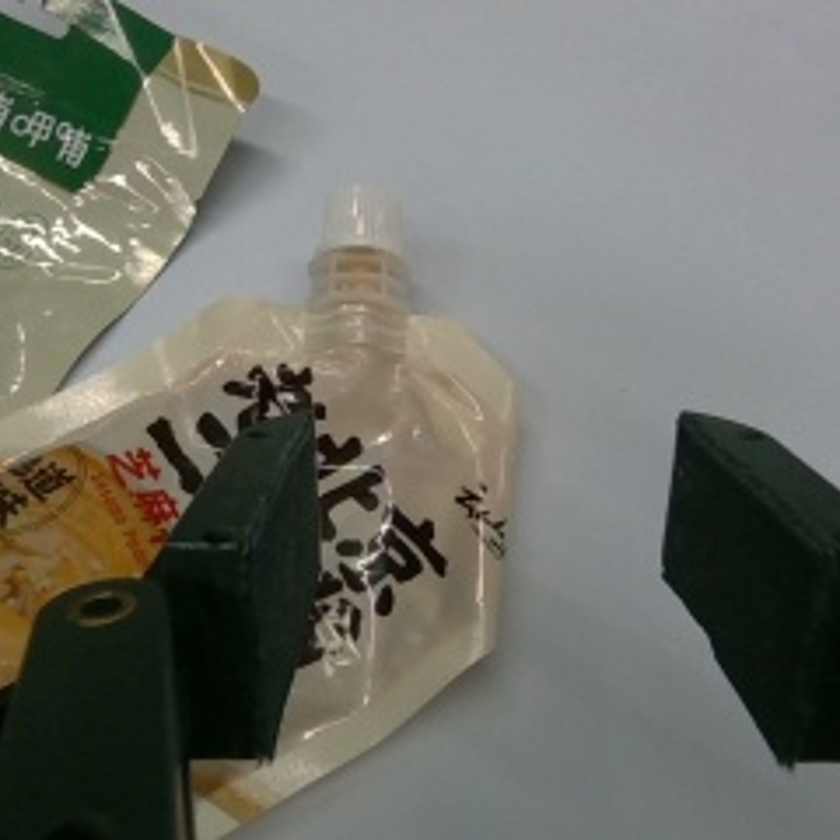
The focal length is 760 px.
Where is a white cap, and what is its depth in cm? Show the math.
Pixel: (362, 218)
Edge pixels: (326, 216), (399, 223)
Size in the image = sqrt((399 - 326)^2 + (223 - 216)^2) = 73 px
Physical size ≈ 1.8 cm
Depth = focal length * physical size / size in the image = 760 * 1.8 / 73 = 18.7 cm
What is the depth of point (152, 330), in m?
0.17
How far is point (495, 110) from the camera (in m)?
0.22
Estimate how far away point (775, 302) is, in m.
0.18
